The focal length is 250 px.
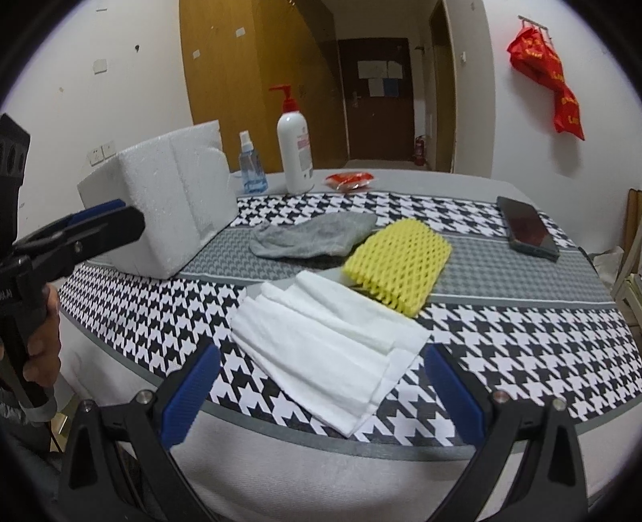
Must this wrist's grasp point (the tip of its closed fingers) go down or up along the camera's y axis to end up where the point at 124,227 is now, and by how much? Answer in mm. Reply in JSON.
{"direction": "up", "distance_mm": 59}

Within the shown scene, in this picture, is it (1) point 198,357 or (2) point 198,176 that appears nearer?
(1) point 198,357

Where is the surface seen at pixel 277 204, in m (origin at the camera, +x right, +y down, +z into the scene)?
(-0.074, -0.115, 0.395)

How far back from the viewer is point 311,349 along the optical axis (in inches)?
5.78

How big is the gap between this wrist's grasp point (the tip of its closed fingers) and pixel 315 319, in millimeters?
46

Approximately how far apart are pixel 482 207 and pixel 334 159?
9.301 feet

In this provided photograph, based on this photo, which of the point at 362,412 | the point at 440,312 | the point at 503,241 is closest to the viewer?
the point at 362,412

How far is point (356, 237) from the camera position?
0.244 metres

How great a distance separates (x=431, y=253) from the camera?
0.694 feet

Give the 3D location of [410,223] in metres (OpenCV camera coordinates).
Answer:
(0.093, -0.052, 0.243)

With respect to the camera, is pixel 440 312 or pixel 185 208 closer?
pixel 440 312

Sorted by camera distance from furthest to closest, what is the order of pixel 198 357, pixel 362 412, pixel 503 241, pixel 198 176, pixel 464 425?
pixel 198 176 > pixel 503 241 > pixel 362 412 > pixel 198 357 > pixel 464 425

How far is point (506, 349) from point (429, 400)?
0.076 m

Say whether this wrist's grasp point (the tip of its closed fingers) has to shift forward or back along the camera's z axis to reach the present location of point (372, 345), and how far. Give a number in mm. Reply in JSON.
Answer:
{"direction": "forward", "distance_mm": 24}

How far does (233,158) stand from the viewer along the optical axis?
4.782 ft

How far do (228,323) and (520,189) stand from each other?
4.911ft

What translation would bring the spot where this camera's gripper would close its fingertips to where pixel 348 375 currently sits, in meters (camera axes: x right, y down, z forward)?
(0.015, 0.022, 0.003)

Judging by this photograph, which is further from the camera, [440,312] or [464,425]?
[440,312]

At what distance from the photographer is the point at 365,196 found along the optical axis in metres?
0.376

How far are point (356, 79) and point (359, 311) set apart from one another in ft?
12.882

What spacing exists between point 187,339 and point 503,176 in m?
1.461

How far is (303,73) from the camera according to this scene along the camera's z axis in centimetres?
159.4

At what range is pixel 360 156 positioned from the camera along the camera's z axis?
3.594 metres

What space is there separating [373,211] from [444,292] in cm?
17.5

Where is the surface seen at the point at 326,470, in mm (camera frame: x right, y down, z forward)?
(3, 106, 101)

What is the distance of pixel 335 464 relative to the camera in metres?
0.103

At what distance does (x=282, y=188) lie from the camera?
1.501 feet
